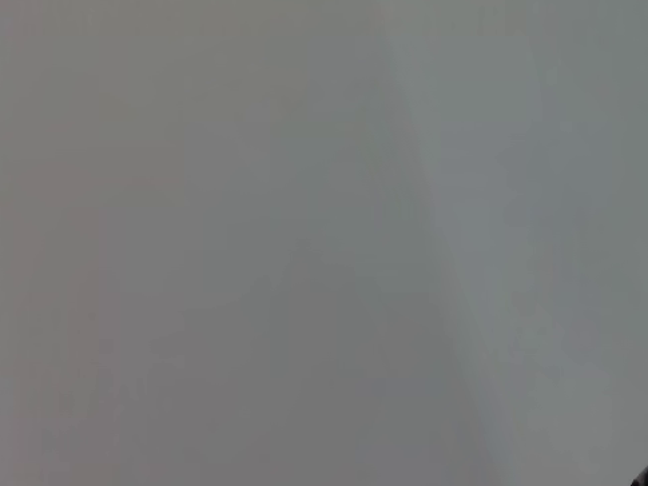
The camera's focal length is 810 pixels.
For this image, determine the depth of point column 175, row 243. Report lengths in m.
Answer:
Approximately 0.358m.
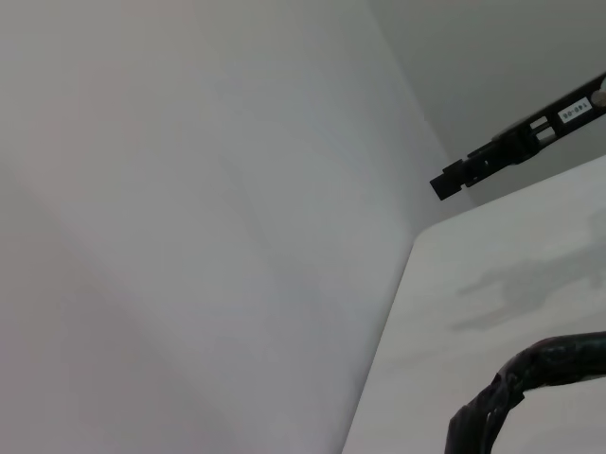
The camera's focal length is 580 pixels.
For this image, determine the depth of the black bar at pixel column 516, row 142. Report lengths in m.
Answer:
Approximately 0.464m.
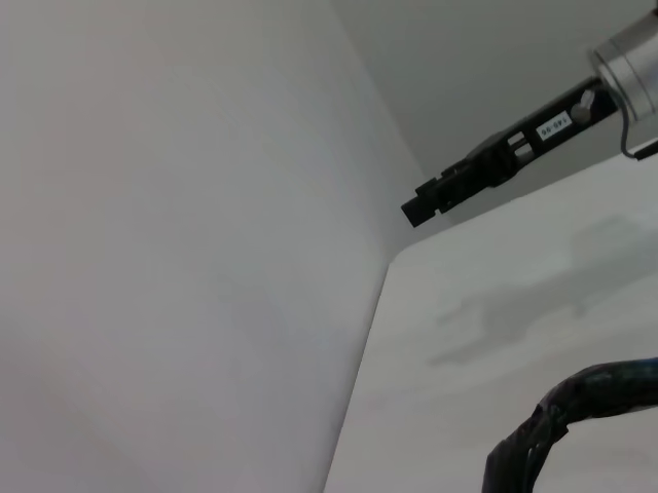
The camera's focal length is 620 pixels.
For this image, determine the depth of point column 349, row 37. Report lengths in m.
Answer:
Approximately 0.872m.
